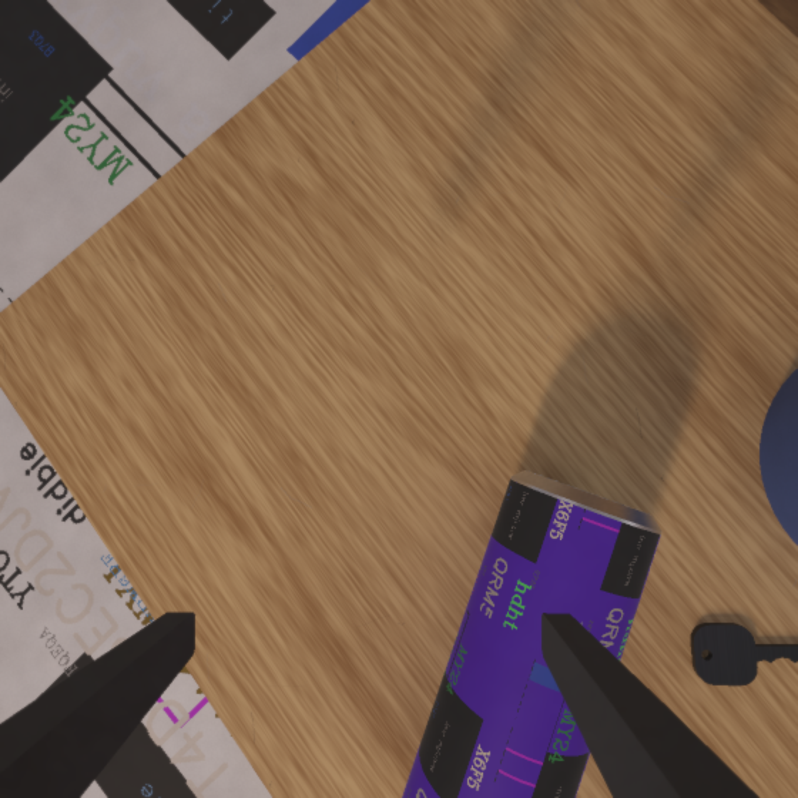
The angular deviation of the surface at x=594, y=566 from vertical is 85 deg.
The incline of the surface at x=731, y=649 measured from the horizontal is 0 deg.
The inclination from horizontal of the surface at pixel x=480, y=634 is 55 deg.
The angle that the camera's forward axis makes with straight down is 8 deg.
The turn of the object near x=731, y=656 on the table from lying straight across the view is 2 deg.
